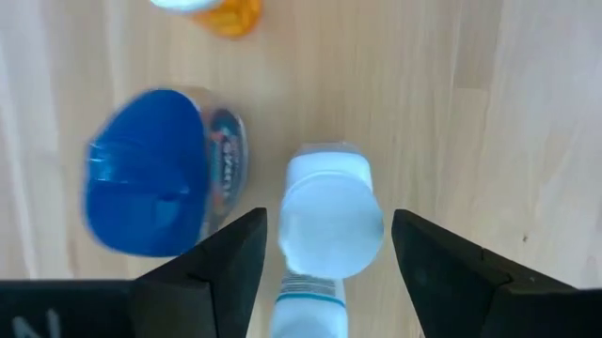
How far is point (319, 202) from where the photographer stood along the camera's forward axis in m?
0.110

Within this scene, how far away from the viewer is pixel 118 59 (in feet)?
0.750

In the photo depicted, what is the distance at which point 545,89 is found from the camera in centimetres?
21.6

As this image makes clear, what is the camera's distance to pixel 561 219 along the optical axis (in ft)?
0.769

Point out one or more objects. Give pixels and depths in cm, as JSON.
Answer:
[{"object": "blue bottle", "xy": [150, 196], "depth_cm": 10.5}]

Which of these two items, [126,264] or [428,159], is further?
[126,264]

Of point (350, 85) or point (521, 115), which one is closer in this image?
point (350, 85)

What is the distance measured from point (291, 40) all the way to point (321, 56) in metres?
0.020

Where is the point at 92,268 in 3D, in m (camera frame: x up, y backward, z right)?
(-0.086, -0.267, -0.187)

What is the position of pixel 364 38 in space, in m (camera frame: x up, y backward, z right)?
(0.077, -0.176, 0.035)

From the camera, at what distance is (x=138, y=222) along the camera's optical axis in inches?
4.20

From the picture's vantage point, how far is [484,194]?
23.4cm

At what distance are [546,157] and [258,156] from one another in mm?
214

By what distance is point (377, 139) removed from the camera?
0.188m

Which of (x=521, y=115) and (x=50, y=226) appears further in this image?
(x=50, y=226)

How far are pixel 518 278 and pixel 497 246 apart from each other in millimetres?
217

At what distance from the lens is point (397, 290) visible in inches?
8.17

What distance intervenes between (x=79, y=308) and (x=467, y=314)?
0.071m
